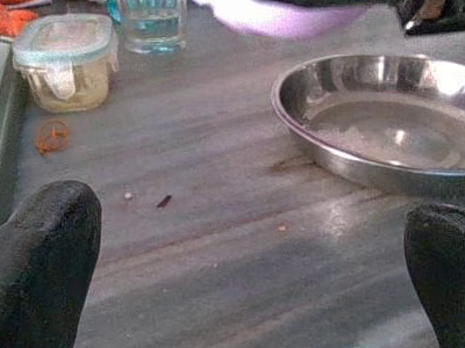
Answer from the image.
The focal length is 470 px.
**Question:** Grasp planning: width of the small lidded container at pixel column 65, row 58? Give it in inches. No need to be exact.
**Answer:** 3 inches

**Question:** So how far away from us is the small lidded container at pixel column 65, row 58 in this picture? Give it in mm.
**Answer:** 299 millimetres

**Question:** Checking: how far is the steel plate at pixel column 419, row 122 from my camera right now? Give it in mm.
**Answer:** 294 millimetres

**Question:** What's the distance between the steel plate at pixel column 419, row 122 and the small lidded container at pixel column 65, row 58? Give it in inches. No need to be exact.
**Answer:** 9 inches

